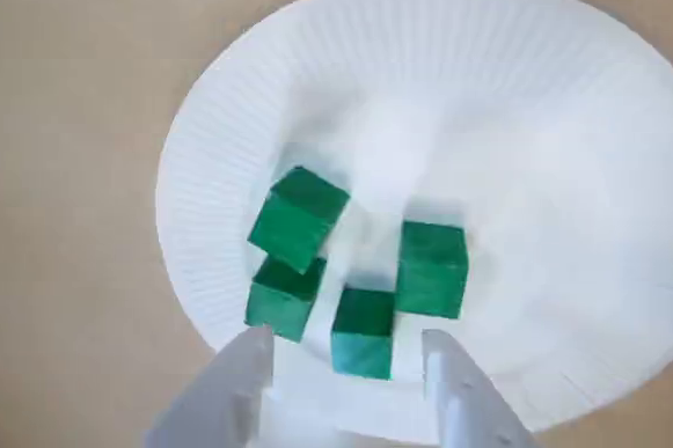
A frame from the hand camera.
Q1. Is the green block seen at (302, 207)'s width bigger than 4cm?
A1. No.

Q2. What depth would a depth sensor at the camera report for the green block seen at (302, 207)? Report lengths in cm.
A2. 11.9cm.

